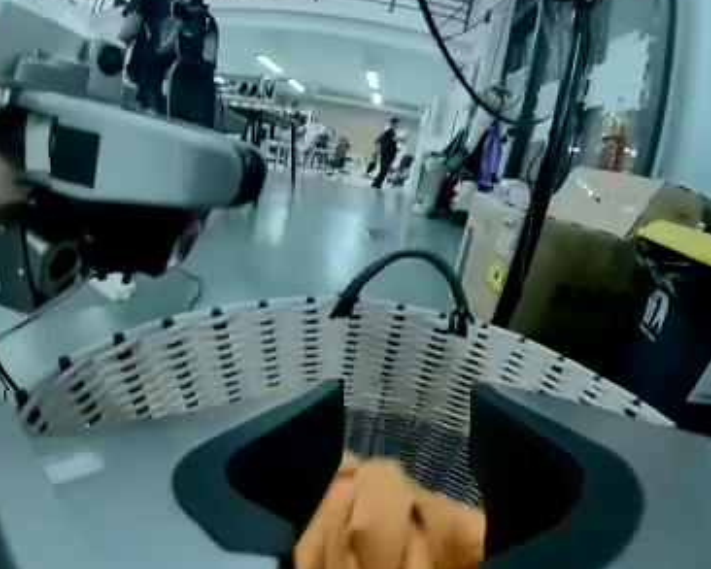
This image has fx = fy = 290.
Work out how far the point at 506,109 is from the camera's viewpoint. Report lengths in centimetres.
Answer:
Its depth is about 235.9cm.
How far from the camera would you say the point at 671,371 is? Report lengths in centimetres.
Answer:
37.0cm.
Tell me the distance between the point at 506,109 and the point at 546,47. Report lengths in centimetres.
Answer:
The distance is about 74.3cm.
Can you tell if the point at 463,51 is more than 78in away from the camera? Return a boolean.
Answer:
true
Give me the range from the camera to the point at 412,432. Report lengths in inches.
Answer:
The depth is 12.9in.
